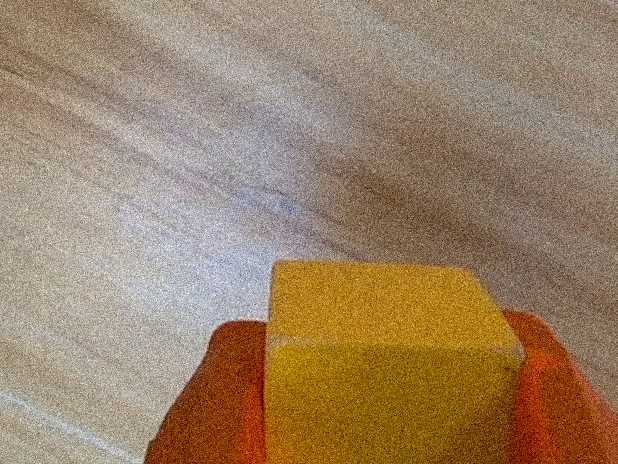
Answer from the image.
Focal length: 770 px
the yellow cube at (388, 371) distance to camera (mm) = 119
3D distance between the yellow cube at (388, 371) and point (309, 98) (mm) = 125
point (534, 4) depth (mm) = 218
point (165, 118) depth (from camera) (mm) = 231
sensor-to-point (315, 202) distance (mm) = 234
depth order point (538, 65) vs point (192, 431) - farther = point (538, 65)
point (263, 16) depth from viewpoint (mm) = 224
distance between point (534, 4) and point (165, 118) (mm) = 111
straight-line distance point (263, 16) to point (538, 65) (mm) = 80
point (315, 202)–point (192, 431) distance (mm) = 130
